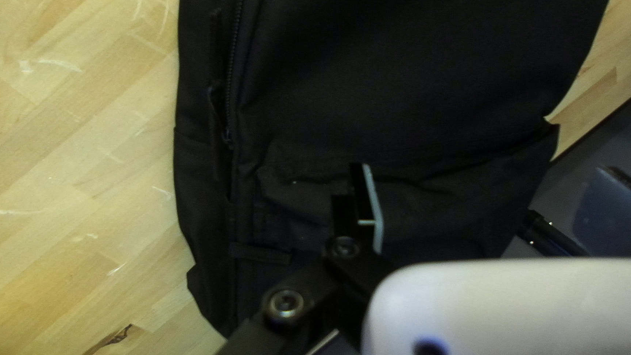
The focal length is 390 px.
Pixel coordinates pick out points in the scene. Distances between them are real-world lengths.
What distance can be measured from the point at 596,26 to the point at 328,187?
239 mm

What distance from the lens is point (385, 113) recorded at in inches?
10.49

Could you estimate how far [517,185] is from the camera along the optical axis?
321 millimetres

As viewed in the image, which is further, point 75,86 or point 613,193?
point 75,86

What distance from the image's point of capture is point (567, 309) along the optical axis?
0.069 m

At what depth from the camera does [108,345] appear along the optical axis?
399mm

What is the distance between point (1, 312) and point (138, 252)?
12.0 centimetres

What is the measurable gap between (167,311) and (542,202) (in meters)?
0.609

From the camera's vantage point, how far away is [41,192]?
302 mm

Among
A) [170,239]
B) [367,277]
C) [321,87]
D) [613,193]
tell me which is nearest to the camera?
[367,277]

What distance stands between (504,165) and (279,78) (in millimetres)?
199

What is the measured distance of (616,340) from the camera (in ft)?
0.208

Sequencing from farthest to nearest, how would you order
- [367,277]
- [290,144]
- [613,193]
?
[290,144] > [613,193] > [367,277]

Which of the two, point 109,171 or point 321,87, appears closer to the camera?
point 321,87

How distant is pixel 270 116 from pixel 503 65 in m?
0.170

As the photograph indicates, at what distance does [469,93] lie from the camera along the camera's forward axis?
0.273 meters

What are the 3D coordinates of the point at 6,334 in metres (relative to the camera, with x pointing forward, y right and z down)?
(0.350, -0.277, 0.141)

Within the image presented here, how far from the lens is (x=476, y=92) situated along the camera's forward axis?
27.5 centimetres

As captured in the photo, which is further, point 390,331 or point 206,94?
point 206,94

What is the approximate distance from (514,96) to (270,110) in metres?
0.188

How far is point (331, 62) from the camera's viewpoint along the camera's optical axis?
24.6 cm

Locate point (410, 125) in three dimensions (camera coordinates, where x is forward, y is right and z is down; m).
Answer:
(0.276, 0.069, -0.038)

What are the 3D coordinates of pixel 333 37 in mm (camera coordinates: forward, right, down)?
(237, 11, -87)
